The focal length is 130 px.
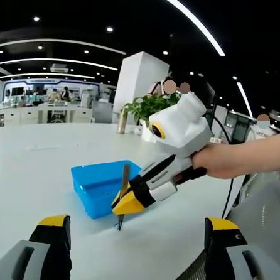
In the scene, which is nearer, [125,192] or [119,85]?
[125,192]

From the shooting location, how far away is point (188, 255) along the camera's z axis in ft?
0.492

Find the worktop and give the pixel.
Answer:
(13, 180)

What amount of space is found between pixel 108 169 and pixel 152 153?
0.342 meters

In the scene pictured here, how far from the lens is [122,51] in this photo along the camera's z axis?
300.9 centimetres

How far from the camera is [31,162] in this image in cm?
32.9

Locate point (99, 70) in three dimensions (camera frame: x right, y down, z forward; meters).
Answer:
(-1.571, -2.741, 4.482)

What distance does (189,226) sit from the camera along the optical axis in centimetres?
22.0

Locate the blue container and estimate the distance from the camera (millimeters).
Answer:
(100, 185), 305 millimeters

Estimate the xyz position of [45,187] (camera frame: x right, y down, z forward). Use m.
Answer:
(-0.232, 0.109, 0.247)

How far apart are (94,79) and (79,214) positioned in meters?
5.559

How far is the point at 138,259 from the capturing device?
0.457 ft

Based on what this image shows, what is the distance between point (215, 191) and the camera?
0.371 m

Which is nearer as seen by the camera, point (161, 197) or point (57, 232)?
point (57, 232)

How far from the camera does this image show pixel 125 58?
315.0 cm

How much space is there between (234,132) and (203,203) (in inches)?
226.61

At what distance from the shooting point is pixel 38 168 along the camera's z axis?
31.0cm

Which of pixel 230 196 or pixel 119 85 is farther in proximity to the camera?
pixel 119 85

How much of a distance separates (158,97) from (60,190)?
0.721 metres
